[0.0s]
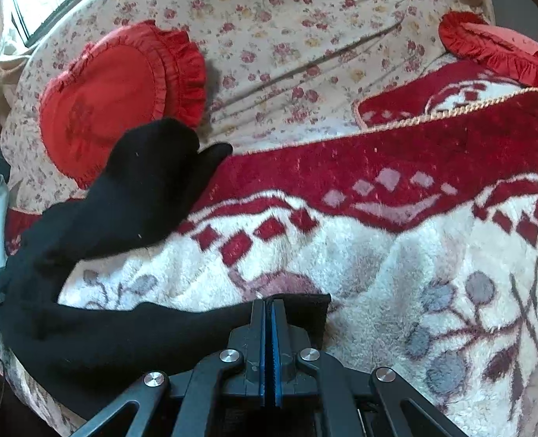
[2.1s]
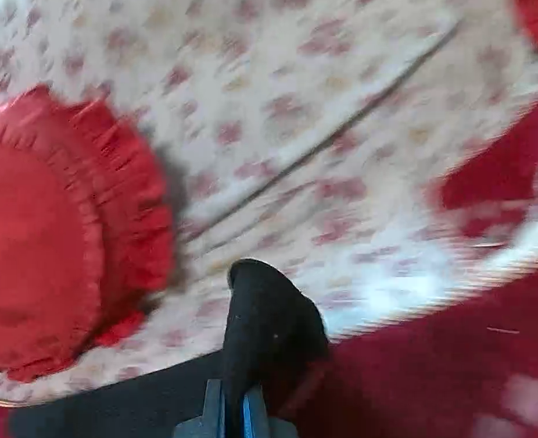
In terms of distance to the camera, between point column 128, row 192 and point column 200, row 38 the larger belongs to point column 200, row 38.
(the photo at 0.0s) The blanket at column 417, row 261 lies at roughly 0.143m from the camera.
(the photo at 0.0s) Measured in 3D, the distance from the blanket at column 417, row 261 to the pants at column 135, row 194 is 0.245m.
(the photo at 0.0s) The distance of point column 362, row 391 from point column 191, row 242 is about 0.173m.
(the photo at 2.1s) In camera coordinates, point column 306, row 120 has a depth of 0.364m.
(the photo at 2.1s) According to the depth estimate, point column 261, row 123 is 0.370m from the camera.
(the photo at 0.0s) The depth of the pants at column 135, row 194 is 0.206m.
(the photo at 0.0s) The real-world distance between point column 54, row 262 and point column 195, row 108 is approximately 0.332m.
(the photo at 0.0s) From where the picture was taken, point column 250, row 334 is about 0.089m away.
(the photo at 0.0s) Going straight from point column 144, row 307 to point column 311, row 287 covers 0.120m.
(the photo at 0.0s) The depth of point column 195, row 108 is 0.387m.
